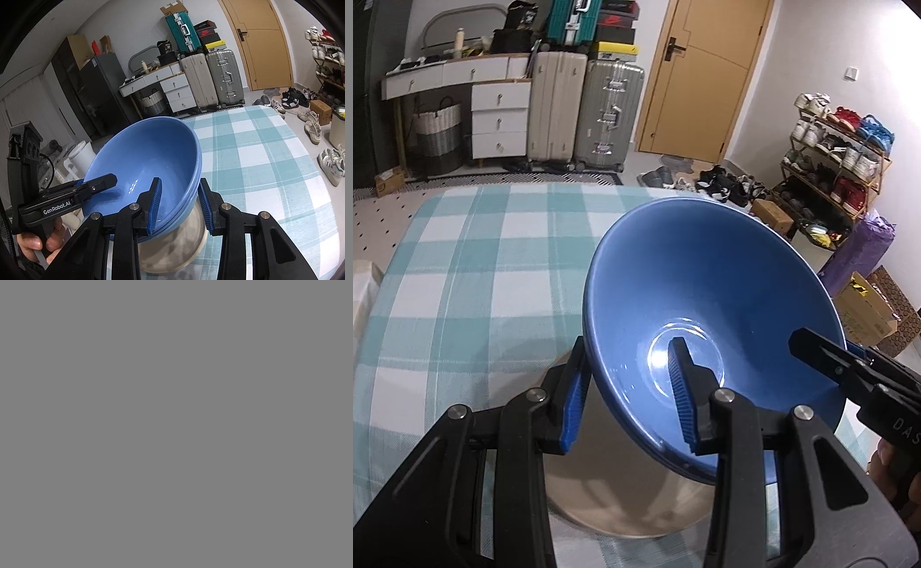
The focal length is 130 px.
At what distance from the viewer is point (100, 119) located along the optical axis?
2429mm

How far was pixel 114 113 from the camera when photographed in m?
2.17

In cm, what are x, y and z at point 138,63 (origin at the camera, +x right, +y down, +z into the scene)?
(-72.2, -154.2, 195.0)

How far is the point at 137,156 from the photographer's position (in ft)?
0.77

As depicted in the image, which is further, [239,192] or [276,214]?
[239,192]

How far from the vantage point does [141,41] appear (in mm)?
1727

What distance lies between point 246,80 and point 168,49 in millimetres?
1477

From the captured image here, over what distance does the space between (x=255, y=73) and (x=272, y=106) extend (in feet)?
3.23

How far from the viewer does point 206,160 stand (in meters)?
0.40

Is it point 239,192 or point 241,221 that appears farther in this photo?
point 239,192

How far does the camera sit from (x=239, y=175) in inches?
12.29

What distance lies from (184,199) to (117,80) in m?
2.53

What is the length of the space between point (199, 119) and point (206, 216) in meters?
0.59

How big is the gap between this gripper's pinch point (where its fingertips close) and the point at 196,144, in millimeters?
45

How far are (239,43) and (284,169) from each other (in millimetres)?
2355

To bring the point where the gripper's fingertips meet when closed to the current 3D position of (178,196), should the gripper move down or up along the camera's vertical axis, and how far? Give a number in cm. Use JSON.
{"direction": "down", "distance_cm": 2.8}

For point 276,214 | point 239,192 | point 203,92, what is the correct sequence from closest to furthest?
1. point 276,214
2. point 239,192
3. point 203,92

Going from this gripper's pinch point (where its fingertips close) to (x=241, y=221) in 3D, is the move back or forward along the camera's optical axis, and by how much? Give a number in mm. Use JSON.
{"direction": "back", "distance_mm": 68}

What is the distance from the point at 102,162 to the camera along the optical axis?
0.20m

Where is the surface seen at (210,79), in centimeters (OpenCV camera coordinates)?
(43.9, -94.5, 159.2)

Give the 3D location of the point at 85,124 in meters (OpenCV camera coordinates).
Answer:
(-2.285, -0.577, 2.608)

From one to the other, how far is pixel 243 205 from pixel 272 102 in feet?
5.61

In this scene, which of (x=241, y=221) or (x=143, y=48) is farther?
(x=143, y=48)

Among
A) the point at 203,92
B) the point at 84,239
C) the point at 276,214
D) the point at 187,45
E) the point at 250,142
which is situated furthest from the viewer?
the point at 203,92

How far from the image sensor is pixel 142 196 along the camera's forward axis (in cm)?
8.9

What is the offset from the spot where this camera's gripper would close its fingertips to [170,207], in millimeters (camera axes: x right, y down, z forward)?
(-12, 41, 30)

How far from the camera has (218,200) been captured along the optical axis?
85 millimetres
